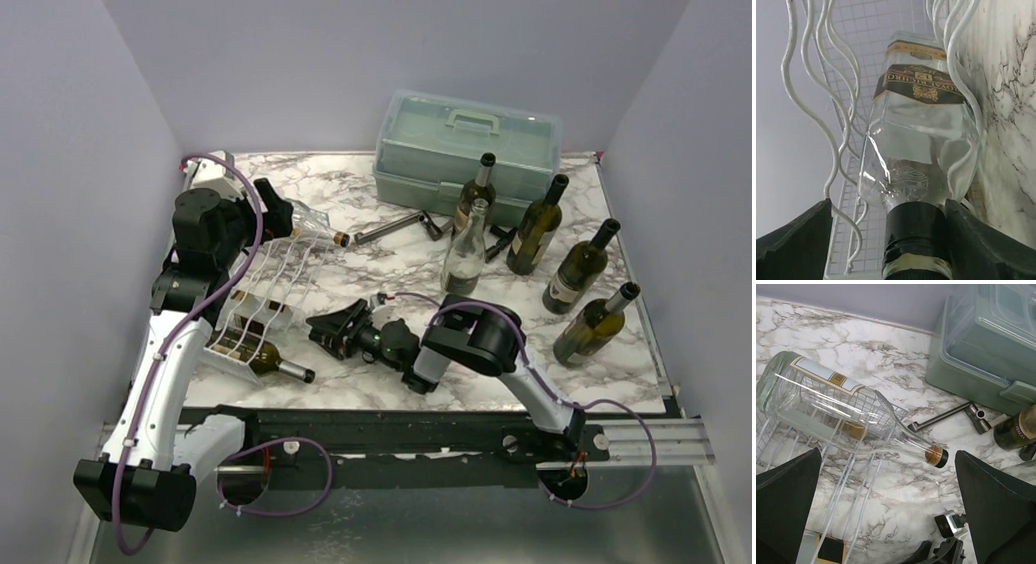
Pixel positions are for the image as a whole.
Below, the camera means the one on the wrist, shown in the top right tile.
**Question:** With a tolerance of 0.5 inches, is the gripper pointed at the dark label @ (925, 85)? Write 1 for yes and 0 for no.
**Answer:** 0

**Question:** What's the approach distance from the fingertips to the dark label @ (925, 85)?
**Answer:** 8.8 centimeters.

